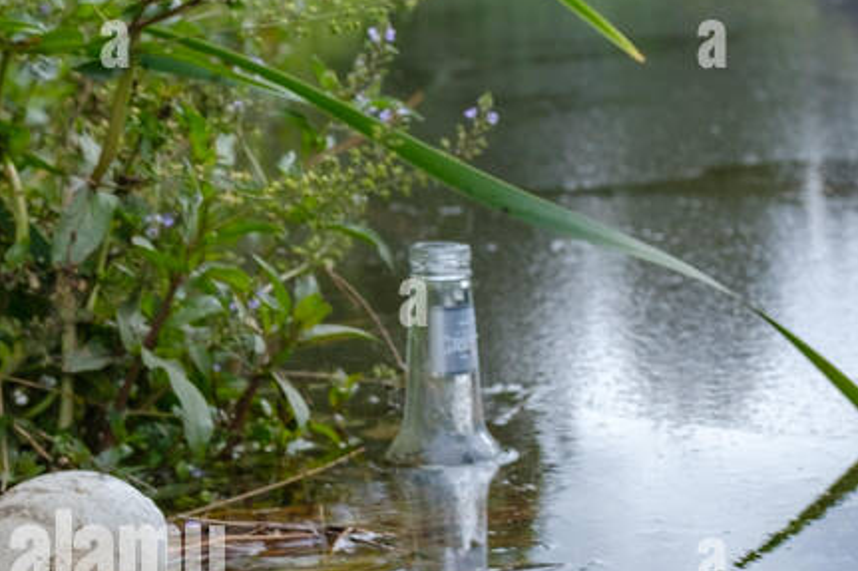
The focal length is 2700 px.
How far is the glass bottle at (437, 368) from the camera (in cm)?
344.7
